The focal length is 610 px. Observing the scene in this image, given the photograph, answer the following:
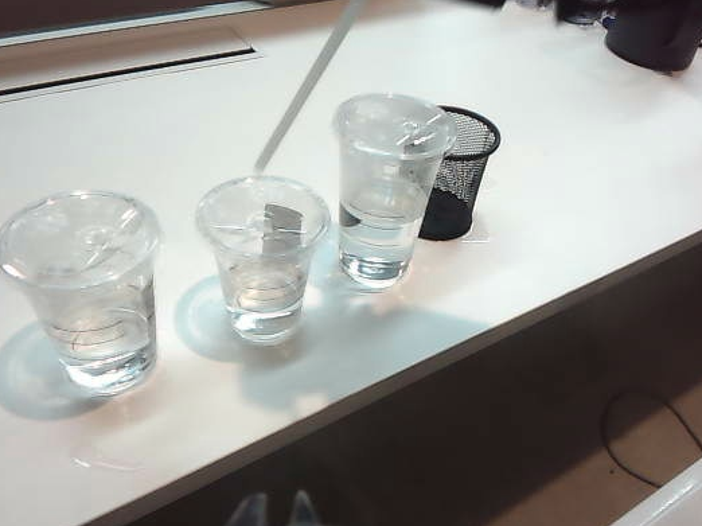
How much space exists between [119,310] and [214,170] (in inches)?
11.90

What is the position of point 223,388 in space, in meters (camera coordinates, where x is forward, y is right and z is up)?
(0.452, -0.095, -0.093)

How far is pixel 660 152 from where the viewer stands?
0.778m

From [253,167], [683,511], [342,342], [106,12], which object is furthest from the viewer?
[106,12]

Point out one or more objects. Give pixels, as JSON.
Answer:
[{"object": "straw", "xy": [309, 80]}]

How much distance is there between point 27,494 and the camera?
0.379 meters

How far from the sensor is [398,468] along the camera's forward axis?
1.225 m

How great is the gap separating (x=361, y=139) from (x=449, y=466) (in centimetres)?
95.3

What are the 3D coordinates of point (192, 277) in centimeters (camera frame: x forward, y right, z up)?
(53.3, -13.9, -1.3)

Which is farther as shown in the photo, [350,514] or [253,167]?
[350,514]

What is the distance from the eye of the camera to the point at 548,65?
0.944 metres

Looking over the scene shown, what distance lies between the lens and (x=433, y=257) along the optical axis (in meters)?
0.584

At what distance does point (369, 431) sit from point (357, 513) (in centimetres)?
18.2

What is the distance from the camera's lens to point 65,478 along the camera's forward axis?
1.276 feet

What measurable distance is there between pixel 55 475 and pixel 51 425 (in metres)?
0.039

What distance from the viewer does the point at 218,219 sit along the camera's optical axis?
42.8 centimetres

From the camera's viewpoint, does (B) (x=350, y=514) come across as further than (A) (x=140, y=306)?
Yes

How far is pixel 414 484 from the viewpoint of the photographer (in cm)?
120.3
